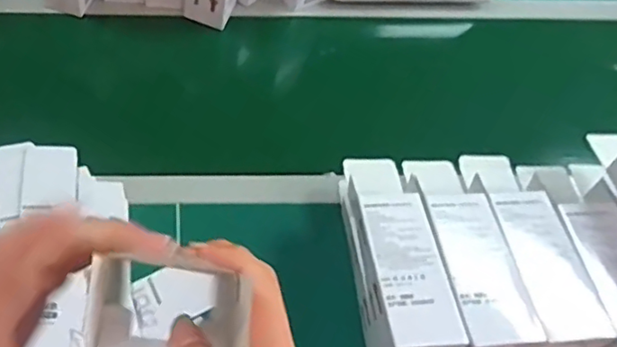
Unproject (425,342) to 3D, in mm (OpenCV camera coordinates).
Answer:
(104, 159, 614)

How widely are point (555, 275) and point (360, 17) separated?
1.789 ft

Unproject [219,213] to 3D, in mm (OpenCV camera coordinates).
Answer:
(-127, 53, 790)

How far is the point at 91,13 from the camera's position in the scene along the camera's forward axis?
917 millimetres

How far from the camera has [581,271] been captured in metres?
0.691

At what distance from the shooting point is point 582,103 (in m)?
1.456

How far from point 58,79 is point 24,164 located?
351mm

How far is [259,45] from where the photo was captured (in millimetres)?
1031

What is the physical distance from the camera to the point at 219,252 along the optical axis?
12.21 inches

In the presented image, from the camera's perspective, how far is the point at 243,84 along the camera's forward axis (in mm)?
1083

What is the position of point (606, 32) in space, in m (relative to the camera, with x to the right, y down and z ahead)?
(0.599, -0.303, 1.316)

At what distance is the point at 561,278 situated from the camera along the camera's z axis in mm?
676

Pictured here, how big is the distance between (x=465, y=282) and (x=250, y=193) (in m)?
0.293

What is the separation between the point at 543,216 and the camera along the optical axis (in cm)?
71.8

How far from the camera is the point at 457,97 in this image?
149.2 centimetres
